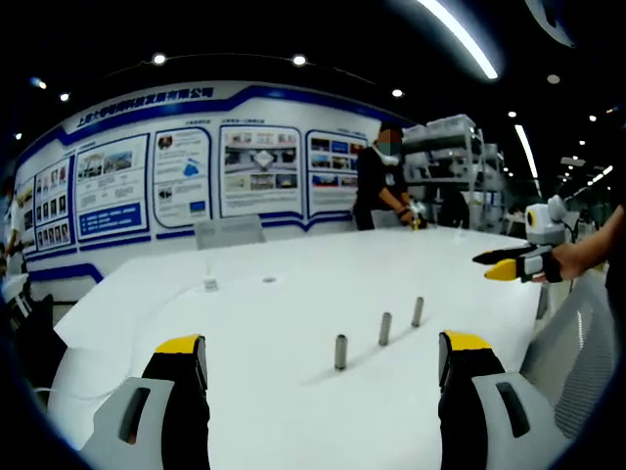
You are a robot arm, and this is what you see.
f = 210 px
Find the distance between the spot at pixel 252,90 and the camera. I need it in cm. 189.9
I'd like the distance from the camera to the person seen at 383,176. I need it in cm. 154.2
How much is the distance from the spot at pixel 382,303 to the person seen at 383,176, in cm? 133.4
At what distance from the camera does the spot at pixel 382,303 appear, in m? 0.433
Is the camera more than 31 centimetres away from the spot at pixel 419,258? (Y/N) Y
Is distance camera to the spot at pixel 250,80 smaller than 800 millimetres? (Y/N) N
